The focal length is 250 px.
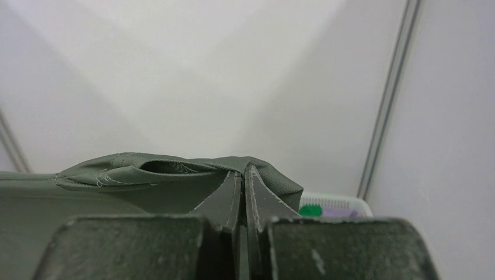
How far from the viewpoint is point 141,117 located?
2.616 ft

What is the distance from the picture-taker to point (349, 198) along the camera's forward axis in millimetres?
817

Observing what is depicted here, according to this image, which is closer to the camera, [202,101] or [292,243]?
[292,243]

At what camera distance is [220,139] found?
0.81m

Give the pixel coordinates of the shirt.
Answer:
(146, 175)

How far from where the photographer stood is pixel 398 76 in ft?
2.20

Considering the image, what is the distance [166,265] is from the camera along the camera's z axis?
0.100 feet

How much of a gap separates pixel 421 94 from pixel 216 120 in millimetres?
541

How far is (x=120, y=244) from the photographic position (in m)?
0.03

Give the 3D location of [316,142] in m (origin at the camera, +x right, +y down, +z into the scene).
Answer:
(0.221, 0.003, 0.792)

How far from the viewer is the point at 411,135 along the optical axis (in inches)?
24.13

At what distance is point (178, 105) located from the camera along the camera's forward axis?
0.77m

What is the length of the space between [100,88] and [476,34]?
912mm

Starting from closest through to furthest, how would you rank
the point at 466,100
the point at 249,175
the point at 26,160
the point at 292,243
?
the point at 292,243
the point at 249,175
the point at 466,100
the point at 26,160

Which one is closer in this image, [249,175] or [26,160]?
[249,175]

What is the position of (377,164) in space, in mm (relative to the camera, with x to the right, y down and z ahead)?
(406, 71, 774)

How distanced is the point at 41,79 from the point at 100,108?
19.3 cm

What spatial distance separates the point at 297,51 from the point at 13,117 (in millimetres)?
944
